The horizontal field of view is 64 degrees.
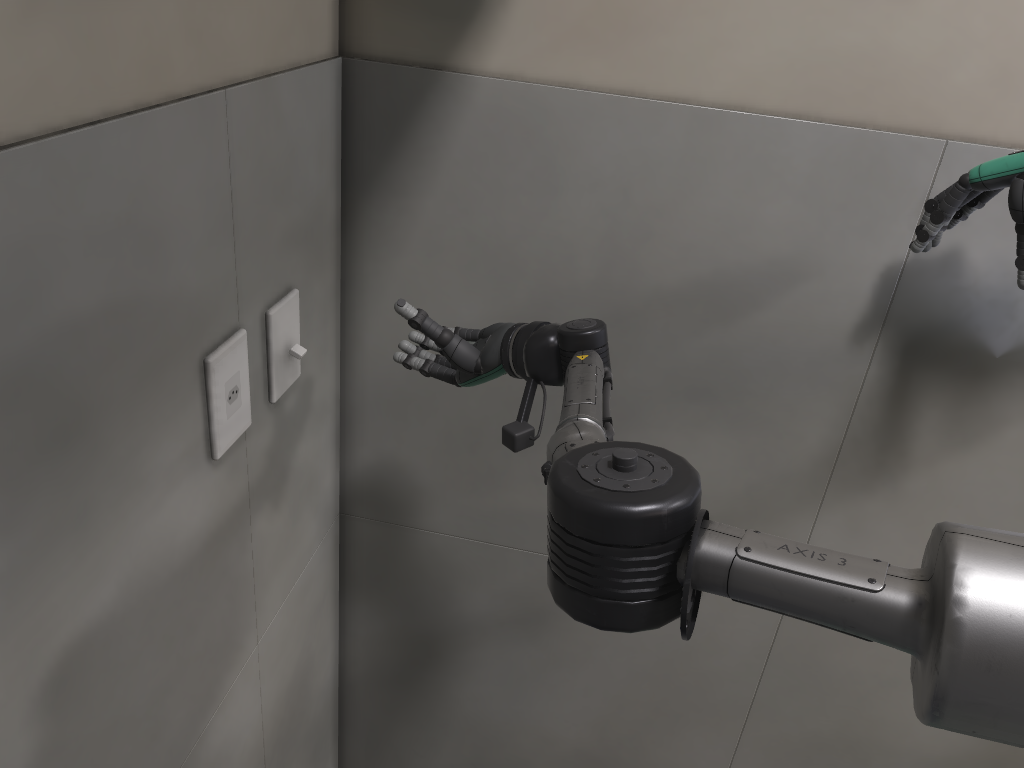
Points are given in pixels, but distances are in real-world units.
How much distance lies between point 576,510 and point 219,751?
0.776m

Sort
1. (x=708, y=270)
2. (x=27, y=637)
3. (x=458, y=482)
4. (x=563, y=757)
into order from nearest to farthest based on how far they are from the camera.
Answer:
(x=27, y=637)
(x=708, y=270)
(x=458, y=482)
(x=563, y=757)

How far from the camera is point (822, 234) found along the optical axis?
3.285ft

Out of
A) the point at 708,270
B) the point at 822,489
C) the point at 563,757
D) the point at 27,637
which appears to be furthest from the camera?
the point at 563,757

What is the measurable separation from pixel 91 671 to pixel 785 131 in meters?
0.904

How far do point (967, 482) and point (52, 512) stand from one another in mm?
1085

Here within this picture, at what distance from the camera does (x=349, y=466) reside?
1.292m

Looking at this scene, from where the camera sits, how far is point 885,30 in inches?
35.35

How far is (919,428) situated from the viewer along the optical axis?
3.581ft

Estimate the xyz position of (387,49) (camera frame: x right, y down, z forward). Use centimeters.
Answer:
(-15.2, -40.9, 100.3)

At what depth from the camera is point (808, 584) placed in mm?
446

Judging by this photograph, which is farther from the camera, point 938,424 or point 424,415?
point 424,415

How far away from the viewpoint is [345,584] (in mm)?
1408

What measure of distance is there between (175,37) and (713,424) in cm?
80.5

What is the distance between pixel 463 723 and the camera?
151.2cm

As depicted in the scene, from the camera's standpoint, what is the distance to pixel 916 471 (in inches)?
44.10

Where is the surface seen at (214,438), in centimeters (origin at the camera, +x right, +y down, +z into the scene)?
(-30.4, 5.6, 83.9)

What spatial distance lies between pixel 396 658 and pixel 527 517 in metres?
0.413

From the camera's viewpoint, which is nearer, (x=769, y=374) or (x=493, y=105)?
(x=493, y=105)

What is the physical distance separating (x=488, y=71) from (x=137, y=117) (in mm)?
477

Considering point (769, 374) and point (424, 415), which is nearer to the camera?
point (769, 374)

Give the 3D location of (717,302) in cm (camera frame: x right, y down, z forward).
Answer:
(26.6, -10.6, 106.4)

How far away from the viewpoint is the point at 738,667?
1.333 metres
